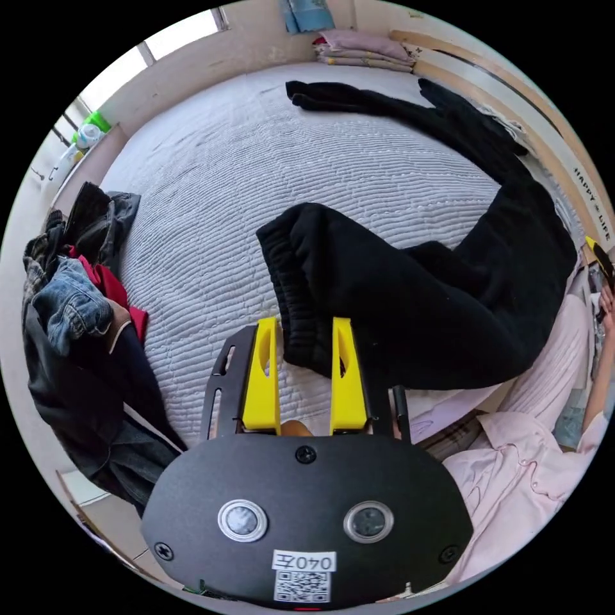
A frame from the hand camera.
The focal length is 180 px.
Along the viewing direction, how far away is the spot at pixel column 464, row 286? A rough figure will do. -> 15 centimetres
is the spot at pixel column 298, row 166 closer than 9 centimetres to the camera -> no
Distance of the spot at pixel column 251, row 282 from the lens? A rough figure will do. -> 18 centimetres
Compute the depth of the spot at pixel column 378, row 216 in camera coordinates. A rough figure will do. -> 18 centimetres
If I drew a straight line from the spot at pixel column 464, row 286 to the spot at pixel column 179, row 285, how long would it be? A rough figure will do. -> 34 centimetres
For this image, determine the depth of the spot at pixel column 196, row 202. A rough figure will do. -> 22 centimetres
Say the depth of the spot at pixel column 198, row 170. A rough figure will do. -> 24 centimetres
